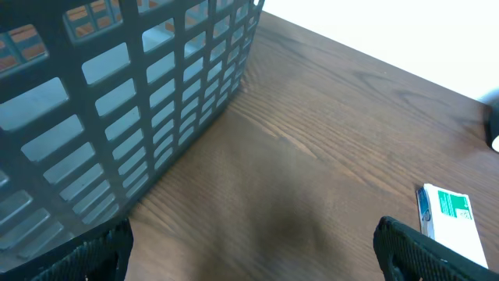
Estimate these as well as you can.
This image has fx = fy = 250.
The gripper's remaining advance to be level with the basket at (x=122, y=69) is 64 mm.
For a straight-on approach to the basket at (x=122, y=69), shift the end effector 67 mm to the left and 48 mm up.
